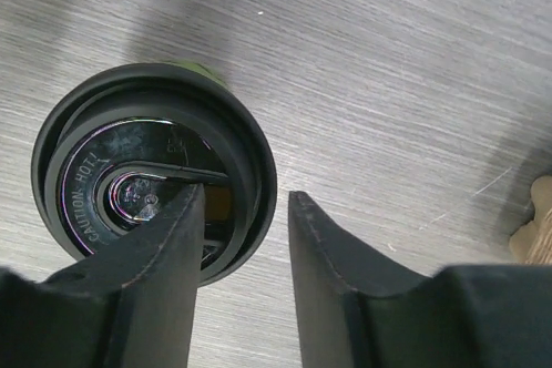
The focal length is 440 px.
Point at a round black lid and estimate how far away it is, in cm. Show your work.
Position in the image: (106, 170)
Opposite edges: (36, 141), (276, 190)
Apparent size = sqrt((276 - 36)^2 + (190 - 141)^2) = 245 px
True size ≈ 8.4 cm
Depth = focal length * true size / apparent size = 440 * 8.4 / 245 = 15.1 cm
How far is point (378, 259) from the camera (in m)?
0.085
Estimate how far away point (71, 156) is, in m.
0.141
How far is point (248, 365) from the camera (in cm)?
33.4
